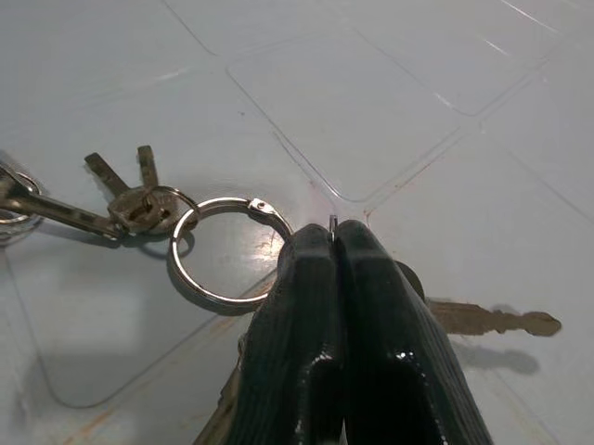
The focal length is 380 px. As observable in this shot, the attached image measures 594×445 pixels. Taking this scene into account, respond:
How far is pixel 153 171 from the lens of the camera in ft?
0.419

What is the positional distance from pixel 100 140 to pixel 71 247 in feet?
0.142

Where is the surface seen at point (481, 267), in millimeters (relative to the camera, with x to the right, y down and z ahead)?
(66, 18, 135)

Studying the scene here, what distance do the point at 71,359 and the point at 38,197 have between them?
0.047 meters

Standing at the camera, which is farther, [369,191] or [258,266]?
[369,191]

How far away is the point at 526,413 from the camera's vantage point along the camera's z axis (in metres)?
0.106

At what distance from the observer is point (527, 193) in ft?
0.564

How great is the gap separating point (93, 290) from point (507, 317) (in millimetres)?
126

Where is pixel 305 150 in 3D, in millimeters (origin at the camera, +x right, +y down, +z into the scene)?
(4, -28, 158)

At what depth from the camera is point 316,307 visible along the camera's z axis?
0.208 ft

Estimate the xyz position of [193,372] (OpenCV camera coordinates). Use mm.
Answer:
(-27, 42, 100)

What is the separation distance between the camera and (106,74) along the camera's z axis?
0.524 ft

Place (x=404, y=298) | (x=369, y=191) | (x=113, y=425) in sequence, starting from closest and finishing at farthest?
(x=404, y=298) → (x=113, y=425) → (x=369, y=191)

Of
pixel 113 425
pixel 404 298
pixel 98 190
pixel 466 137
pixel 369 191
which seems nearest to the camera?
pixel 404 298

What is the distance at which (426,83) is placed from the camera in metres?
0.212

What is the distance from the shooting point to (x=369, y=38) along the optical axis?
0.229 m

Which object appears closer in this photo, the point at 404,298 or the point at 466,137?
the point at 404,298

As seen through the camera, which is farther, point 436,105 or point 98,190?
point 436,105

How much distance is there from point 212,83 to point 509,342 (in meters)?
0.155

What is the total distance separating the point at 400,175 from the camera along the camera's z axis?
160 mm

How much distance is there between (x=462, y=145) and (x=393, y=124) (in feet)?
0.117

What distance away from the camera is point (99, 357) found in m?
0.098

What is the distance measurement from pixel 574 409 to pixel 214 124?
155mm
